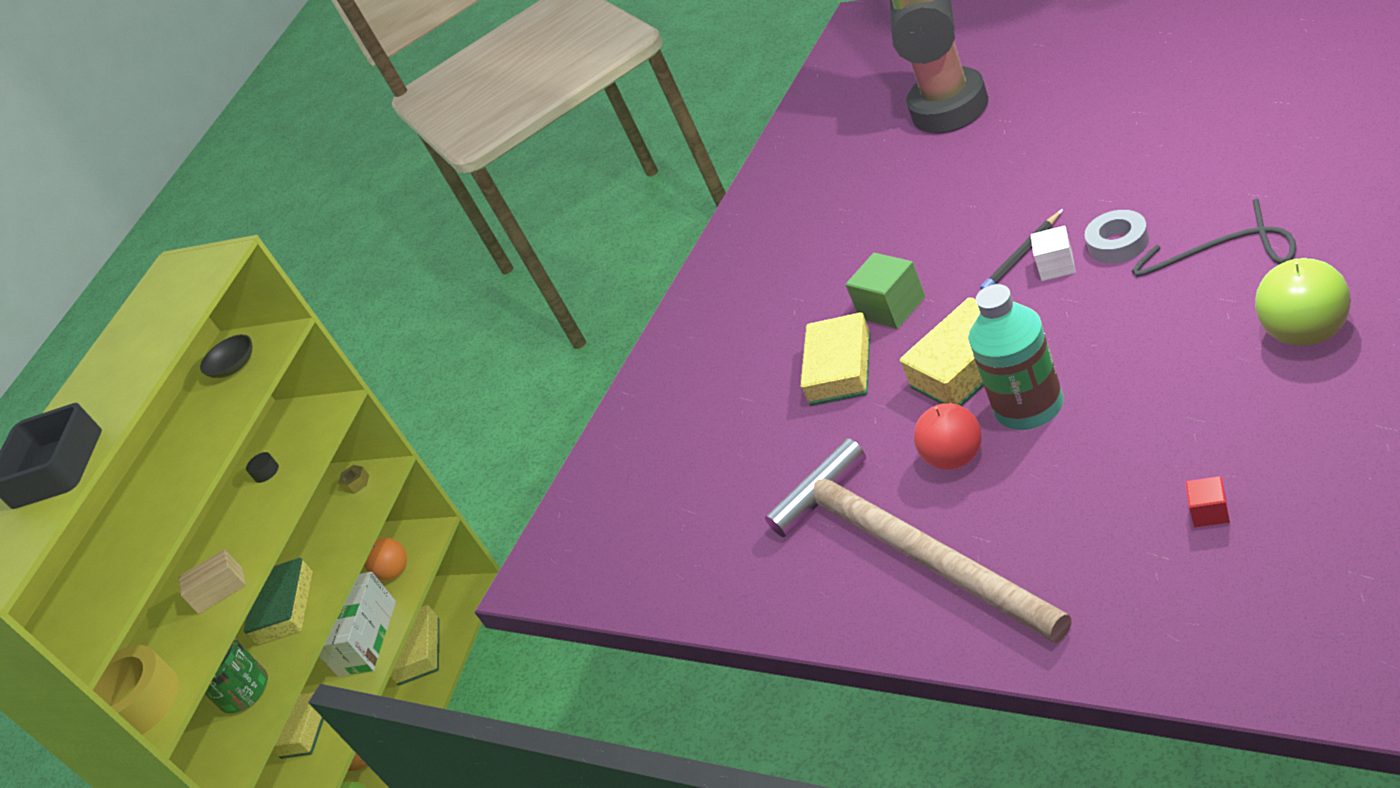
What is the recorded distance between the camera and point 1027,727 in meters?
1.85

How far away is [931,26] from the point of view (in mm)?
1627

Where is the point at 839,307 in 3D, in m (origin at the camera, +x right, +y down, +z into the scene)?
(0.149, -0.093, 1.559)

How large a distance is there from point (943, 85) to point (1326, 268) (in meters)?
0.57

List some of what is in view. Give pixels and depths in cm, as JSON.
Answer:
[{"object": "bottle", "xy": [1014, 361], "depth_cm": 127.6}, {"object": "hammer", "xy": [910, 542], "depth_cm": 125.5}]

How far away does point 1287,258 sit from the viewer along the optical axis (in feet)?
4.44

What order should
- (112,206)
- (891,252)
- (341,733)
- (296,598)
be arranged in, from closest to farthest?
(341,733) → (891,252) → (296,598) → (112,206)

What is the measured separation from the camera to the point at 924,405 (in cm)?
140.4

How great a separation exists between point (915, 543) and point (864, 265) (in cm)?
36.7

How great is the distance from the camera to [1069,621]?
115.3 cm

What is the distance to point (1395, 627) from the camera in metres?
1.06

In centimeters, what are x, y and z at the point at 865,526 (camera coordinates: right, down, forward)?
(14.7, 11.8, 129.6)

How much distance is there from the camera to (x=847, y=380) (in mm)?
1432

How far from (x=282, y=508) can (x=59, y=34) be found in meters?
2.40

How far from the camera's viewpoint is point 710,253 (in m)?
1.72

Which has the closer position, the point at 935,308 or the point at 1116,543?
the point at 1116,543

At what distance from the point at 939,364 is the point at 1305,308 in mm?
323

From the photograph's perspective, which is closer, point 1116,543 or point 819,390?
point 1116,543
